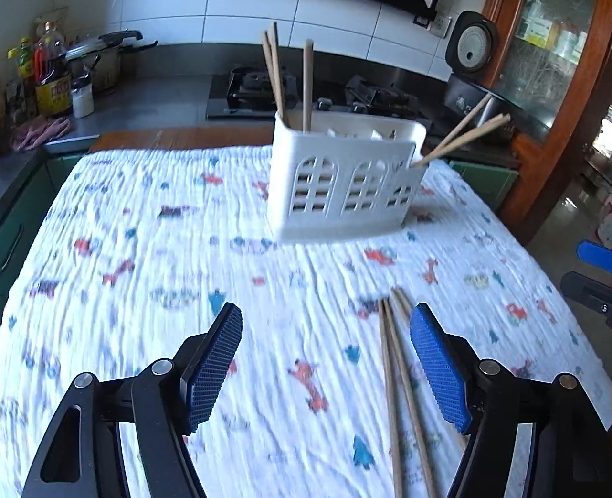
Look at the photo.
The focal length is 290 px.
white holder (x, y): (347, 184)
cloth (x, y): (171, 258)
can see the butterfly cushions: No
